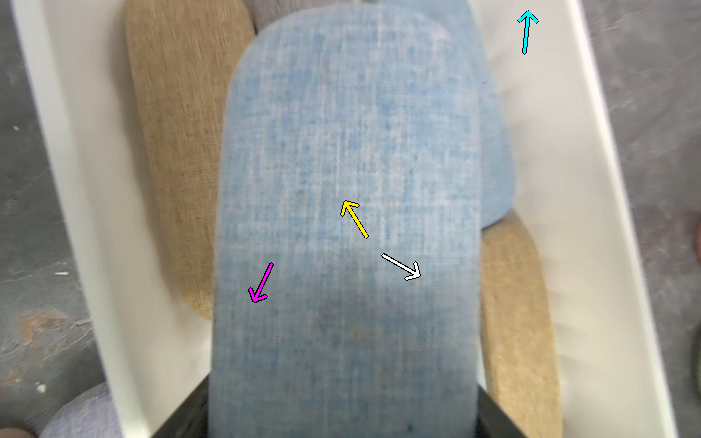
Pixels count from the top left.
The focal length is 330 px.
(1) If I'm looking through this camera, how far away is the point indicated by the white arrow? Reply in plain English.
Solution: Looking through the camera, the point indicated by the white arrow is about 0.068 m away.
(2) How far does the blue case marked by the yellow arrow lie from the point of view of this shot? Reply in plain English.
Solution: The blue case marked by the yellow arrow sits 0.067 m from the camera.
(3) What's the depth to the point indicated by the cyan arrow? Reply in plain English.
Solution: The depth at the point indicated by the cyan arrow is 0.186 m.
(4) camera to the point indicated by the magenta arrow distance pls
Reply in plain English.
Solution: The distance from the camera to the point indicated by the magenta arrow is 0.067 m.
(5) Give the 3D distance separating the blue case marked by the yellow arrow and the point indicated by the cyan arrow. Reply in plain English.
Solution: The distance from the blue case marked by the yellow arrow to the point indicated by the cyan arrow is 0.192 m.
